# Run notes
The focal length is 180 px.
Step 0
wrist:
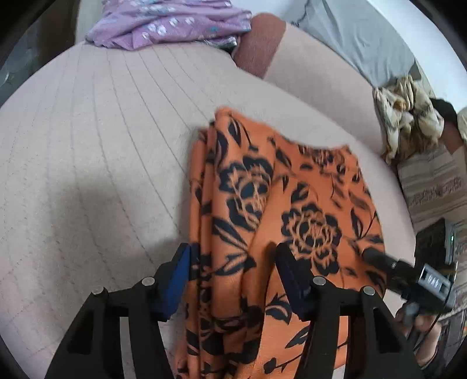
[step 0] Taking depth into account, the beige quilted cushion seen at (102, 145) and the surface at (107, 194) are 59 millimeters apart.
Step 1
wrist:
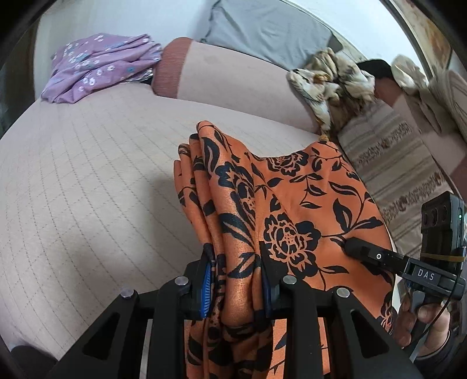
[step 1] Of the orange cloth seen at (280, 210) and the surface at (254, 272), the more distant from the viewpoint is the orange cloth seen at (280, 210).
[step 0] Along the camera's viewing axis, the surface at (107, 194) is 126 millimeters out.
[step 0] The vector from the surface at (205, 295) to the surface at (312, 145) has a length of 312 millimeters.
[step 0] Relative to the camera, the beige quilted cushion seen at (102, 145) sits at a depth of 142 millimeters.
